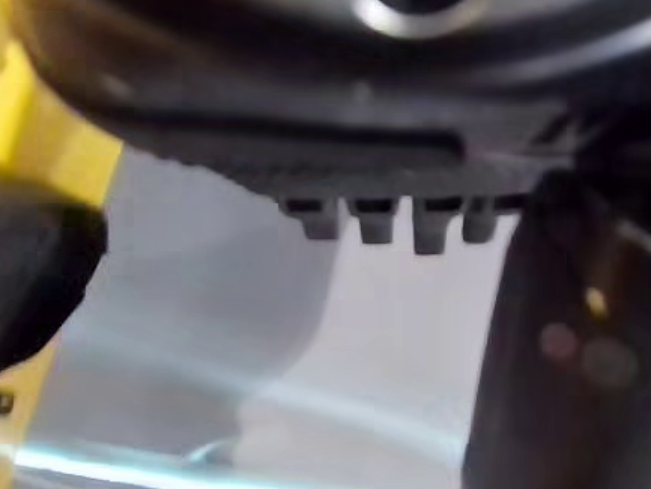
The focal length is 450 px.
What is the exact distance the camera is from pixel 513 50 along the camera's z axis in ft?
0.153

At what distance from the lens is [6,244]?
0.375 feet

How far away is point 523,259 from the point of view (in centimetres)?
5.8

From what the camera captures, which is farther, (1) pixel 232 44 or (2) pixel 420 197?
(2) pixel 420 197

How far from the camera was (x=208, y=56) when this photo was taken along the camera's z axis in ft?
0.182

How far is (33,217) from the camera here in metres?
0.114

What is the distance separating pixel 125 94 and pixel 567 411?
66 mm

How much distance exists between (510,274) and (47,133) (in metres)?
0.132

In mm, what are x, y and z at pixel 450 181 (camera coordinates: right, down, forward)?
(19, -9, 67)

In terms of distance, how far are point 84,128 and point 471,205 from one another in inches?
5.11

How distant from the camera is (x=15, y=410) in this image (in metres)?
0.156

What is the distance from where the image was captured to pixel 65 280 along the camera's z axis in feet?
0.446

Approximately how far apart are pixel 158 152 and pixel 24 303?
0.087 metres

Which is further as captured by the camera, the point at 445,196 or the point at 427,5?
the point at 445,196

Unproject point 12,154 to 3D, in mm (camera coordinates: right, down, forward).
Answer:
(-73, -20, 122)

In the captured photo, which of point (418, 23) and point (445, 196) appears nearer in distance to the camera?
point (418, 23)

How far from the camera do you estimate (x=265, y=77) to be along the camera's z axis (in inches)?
2.17

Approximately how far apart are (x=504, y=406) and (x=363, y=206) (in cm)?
4.8

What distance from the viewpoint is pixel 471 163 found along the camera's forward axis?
0.190 feet

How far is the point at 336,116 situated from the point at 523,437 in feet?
0.155

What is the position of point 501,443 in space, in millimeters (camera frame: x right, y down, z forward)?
(25, 28, 57)
